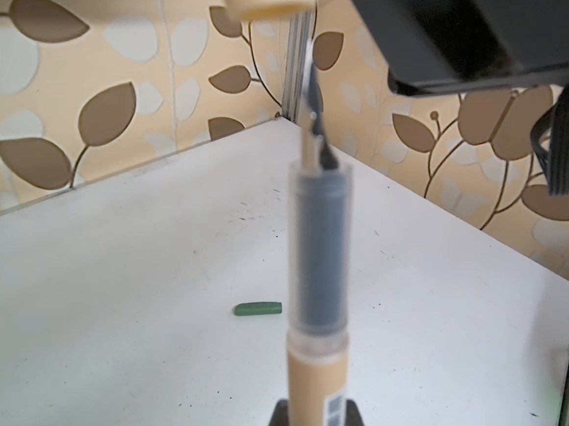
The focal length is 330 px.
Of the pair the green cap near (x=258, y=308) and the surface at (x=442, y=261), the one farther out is the surface at (x=442, y=261).
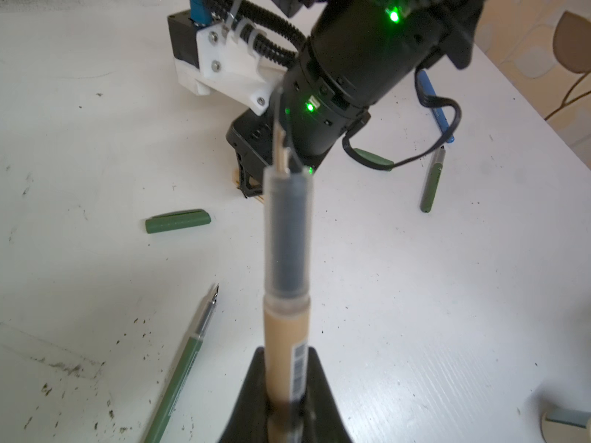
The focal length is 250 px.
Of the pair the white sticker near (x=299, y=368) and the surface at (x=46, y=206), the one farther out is the surface at (x=46, y=206).
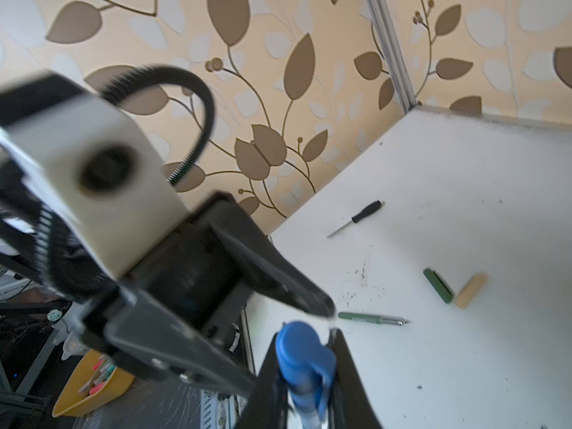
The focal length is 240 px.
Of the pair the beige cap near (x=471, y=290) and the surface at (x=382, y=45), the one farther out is the surface at (x=382, y=45).
